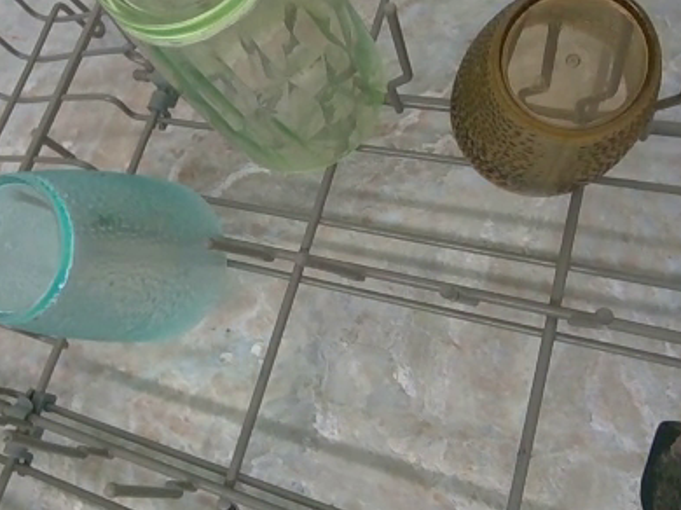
Tell me how much more distant the spot at (261, 357) is than the spot at (96, 206).
A) 5 inches B) 2 inches C) 4 inches D) 3 inches
-> C)
Tell me how much more distant the spot at (7, 112) is than the spot at (624, 353).
A) 3 inches B) 14 inches C) 1 inch D) 7 inches
-> D)
Estimate the camera's range to the spot at (460, 240).
A) 8 inches B) 13 inches
-> B)
